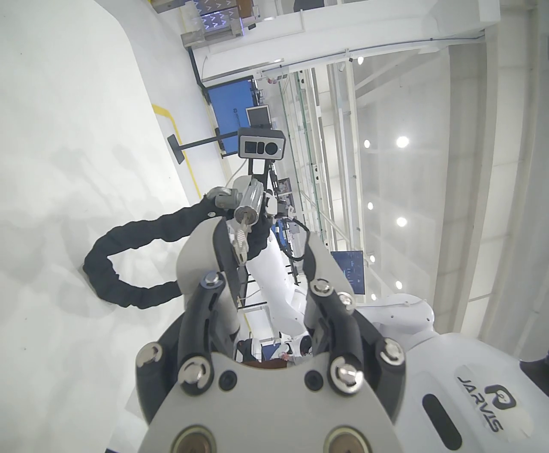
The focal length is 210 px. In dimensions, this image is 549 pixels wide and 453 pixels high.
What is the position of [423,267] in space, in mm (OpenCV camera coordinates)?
(3228, 687, 4223)

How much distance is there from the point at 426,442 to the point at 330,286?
0.323m

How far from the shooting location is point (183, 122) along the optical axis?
2.880m

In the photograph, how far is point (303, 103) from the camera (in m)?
4.833

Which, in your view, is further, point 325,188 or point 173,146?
point 325,188

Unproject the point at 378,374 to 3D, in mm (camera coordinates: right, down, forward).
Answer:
(35, 45, 63)

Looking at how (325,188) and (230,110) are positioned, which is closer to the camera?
(230,110)

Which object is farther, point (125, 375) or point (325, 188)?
point (325, 188)

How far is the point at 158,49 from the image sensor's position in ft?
8.065

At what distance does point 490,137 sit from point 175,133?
437.8cm

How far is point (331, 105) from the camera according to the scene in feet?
15.698

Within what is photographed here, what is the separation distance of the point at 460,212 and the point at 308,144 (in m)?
3.478

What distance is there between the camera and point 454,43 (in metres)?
2.714

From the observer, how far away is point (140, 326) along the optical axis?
31.4 cm

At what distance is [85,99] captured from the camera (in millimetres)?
291

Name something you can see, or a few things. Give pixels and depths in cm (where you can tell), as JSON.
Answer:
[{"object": "small silver key", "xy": [240, 240]}, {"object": "keyhole", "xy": [245, 212], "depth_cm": 15.2}]

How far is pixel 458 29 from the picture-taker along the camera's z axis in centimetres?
253.1

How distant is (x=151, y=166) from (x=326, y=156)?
5427 millimetres
